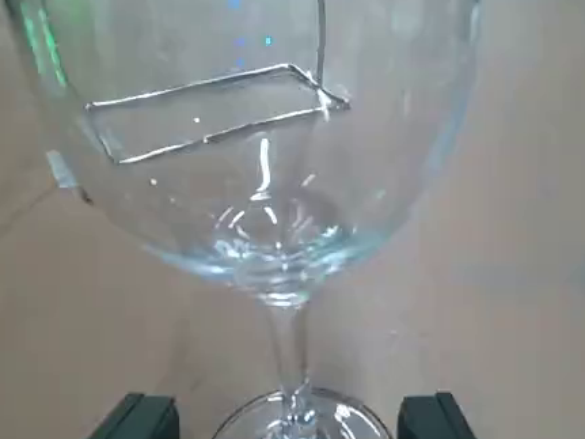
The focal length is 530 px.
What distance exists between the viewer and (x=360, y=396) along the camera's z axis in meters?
0.202

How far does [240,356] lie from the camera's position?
224 millimetres

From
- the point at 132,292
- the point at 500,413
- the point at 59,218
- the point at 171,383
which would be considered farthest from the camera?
the point at 59,218

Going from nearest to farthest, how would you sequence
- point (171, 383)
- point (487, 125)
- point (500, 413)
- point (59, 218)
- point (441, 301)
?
point (500, 413)
point (171, 383)
point (441, 301)
point (59, 218)
point (487, 125)

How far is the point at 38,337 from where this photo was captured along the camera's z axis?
243 millimetres

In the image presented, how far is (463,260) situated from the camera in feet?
0.874

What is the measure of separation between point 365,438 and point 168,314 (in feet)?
0.365

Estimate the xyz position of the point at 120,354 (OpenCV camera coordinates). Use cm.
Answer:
(-7.5, 5.9, 23.1)

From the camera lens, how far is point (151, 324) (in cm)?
24.5

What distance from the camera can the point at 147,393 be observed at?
0.695 feet

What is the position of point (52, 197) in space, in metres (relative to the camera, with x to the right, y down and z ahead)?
(-0.154, -0.013, 0.347)

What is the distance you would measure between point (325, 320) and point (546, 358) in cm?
9.6

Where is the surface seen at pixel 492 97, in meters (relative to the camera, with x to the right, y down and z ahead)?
(0.170, -0.104, 0.442)

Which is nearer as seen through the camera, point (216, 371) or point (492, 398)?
point (492, 398)

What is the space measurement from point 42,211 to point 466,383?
270mm

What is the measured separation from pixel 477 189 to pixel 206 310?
7.18 inches

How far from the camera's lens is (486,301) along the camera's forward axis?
24.1 centimetres

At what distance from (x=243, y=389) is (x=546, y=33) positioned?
0.555 meters

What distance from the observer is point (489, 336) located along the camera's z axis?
0.223 metres

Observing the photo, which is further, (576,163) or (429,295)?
(576,163)

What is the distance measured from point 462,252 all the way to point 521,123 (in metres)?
0.178

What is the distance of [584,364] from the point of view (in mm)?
206

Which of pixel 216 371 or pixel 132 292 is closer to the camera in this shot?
pixel 216 371
